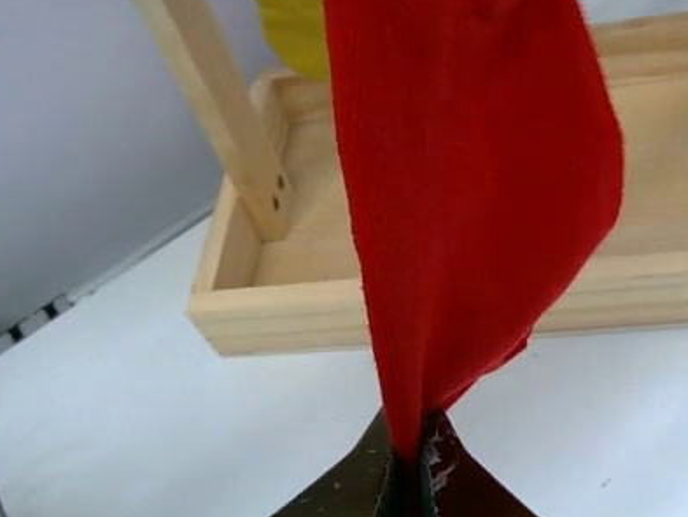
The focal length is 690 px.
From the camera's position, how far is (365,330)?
1.352ft

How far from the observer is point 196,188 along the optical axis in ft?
2.026

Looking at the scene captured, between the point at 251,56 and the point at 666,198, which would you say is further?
the point at 251,56

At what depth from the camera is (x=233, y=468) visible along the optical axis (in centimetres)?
40.0

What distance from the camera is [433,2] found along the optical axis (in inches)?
4.04

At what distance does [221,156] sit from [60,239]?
0.206m

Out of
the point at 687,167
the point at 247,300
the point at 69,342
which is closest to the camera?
the point at 247,300

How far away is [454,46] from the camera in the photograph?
107mm

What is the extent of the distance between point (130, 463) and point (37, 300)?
22.6 centimetres

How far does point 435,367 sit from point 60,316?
461 mm

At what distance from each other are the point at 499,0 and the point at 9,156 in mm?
494

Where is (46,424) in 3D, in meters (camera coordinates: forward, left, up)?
(0.460, 0.191, -0.108)

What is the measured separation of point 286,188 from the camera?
0.513 m

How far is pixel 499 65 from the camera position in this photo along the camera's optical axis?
11.6 centimetres

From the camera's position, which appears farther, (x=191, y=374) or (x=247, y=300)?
(x=191, y=374)

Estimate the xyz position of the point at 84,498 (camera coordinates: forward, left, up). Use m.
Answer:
(0.415, 0.153, -0.143)

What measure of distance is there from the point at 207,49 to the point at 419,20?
1.086 ft

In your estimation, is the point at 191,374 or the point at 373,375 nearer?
the point at 373,375

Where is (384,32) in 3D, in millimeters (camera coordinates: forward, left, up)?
(98, -6, 31)

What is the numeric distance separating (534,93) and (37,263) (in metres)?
0.535

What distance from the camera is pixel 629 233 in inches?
16.64

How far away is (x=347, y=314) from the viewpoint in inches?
15.82

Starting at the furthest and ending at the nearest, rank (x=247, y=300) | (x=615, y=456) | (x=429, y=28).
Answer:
(x=247, y=300)
(x=615, y=456)
(x=429, y=28)
